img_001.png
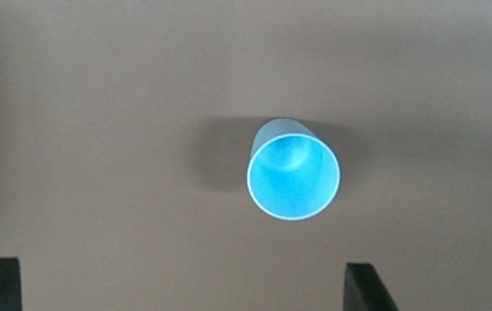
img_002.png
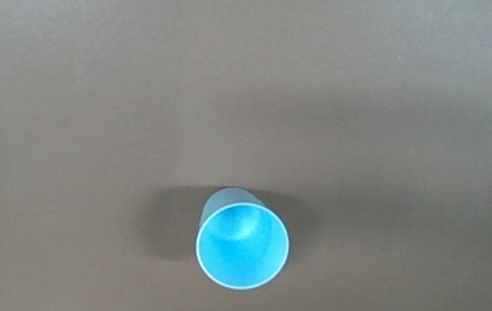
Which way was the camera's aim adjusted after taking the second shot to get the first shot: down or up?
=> down
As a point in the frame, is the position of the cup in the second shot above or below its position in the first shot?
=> below
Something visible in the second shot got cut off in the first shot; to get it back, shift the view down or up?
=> up
